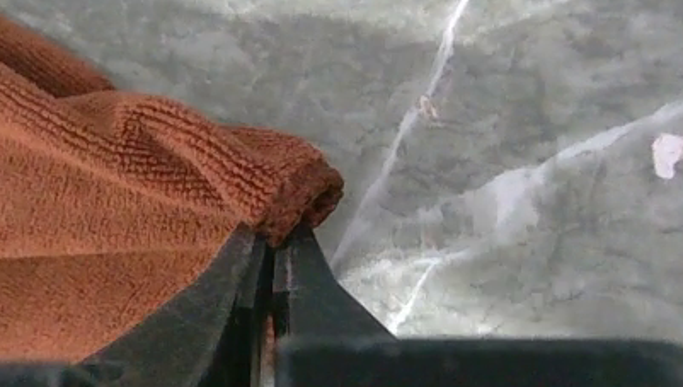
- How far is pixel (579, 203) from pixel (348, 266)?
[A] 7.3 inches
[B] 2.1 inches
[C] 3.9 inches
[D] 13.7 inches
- [B]
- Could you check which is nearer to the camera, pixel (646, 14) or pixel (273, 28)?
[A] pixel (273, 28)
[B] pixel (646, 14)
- [B]
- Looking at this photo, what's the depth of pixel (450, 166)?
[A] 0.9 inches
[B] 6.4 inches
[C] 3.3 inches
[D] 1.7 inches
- [B]
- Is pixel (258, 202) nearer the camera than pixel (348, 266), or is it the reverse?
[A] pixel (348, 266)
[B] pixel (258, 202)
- [B]
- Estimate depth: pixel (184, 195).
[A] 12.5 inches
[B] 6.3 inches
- [B]
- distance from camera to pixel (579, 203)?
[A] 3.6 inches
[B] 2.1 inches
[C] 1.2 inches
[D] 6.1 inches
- [D]
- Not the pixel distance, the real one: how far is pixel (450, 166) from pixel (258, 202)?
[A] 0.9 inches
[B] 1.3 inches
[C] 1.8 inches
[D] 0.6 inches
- [C]
